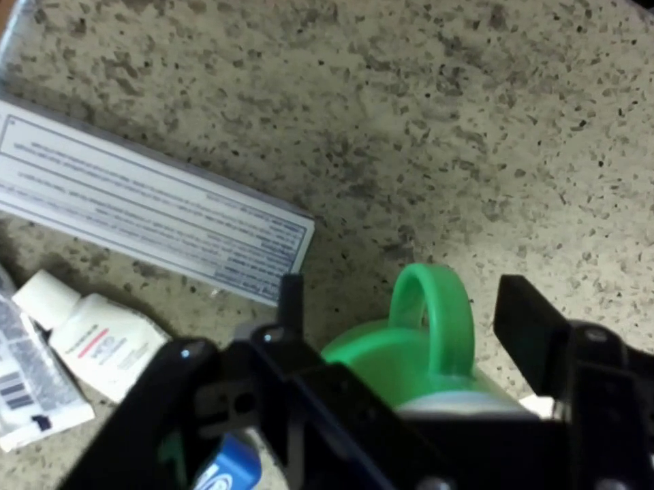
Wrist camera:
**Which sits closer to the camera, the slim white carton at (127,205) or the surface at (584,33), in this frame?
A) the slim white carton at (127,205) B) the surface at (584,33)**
A

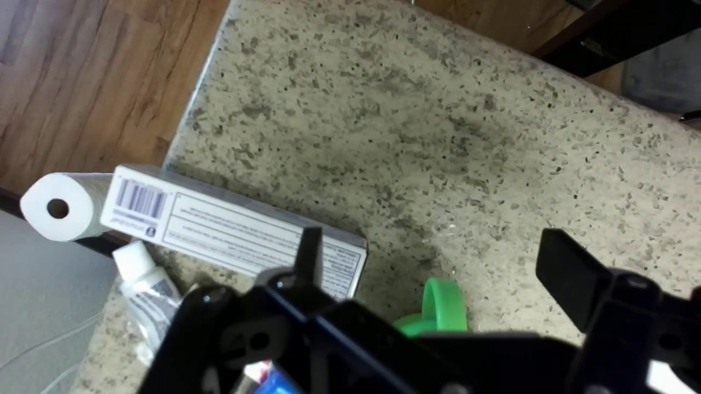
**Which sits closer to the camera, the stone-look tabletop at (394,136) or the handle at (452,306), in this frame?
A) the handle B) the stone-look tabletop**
A

